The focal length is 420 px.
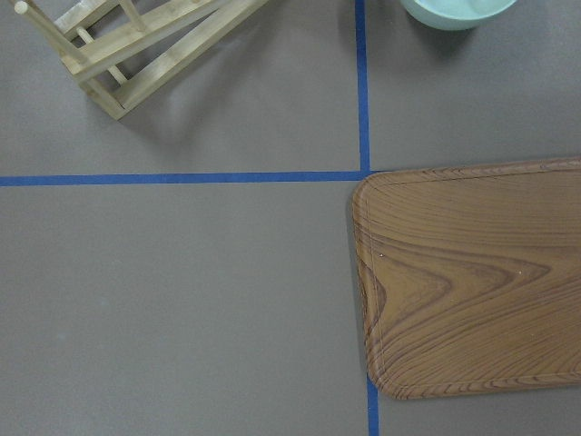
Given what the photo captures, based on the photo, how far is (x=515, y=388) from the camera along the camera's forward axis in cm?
39.1

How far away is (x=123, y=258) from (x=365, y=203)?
247 mm

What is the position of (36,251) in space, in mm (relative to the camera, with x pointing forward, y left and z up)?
(425, 256, -31)

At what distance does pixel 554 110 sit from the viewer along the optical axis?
0.432 meters

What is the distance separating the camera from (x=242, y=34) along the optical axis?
448 mm

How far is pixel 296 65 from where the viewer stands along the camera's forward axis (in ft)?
1.456

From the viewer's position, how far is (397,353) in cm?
39.6

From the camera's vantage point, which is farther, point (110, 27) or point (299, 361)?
point (110, 27)

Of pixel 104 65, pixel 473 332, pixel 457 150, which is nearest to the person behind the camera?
pixel 104 65

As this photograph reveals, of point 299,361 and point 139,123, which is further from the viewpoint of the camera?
point 139,123

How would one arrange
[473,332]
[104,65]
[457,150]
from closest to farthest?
[104,65] → [473,332] → [457,150]

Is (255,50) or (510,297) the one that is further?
(255,50)

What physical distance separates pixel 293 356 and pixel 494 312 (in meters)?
0.195

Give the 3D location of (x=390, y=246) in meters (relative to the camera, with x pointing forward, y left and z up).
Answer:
(0.408, -0.096, -0.025)

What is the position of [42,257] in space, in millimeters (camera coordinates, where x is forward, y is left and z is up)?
(424, 250, -37)

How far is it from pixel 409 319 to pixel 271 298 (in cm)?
13.3

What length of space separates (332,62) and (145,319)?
0.324 m

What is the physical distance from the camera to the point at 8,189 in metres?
0.432

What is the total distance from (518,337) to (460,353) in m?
0.057

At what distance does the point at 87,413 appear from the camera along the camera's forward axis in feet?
1.332

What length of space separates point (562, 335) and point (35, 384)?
0.508 m

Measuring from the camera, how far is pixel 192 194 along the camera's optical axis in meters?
0.430

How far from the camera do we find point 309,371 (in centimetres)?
40.7
